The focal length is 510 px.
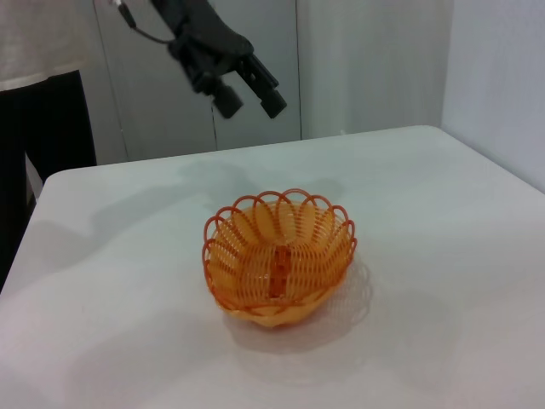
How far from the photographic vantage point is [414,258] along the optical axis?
1.502 feet

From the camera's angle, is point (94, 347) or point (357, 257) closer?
point (94, 347)

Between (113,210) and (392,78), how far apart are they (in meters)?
0.543

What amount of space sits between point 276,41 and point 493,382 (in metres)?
1.086

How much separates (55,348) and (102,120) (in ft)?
3.170

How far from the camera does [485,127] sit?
66.6 cm

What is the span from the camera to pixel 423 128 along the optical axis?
74.0 centimetres

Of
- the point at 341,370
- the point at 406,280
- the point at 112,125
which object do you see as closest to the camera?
the point at 341,370

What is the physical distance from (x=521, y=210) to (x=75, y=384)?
43.9 centimetres

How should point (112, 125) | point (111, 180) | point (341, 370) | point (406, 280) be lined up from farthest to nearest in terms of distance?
point (112, 125) → point (111, 180) → point (406, 280) → point (341, 370)

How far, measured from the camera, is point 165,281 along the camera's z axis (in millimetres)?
435

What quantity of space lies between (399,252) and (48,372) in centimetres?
29.7

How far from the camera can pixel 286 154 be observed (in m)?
0.667

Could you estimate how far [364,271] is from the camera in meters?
0.443

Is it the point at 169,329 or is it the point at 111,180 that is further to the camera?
the point at 111,180

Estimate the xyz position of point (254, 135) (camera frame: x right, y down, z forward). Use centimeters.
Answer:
(-6.5, -18.9, 138.9)

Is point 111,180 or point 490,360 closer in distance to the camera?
point 490,360

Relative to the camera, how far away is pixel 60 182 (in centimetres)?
60.9

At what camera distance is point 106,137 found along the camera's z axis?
1269 mm

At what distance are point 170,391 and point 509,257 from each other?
30.8cm

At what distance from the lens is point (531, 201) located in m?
0.546

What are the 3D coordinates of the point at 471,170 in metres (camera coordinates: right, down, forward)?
(0.228, -0.041, 0.614)

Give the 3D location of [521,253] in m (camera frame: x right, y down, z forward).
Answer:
(0.216, 0.042, 0.462)
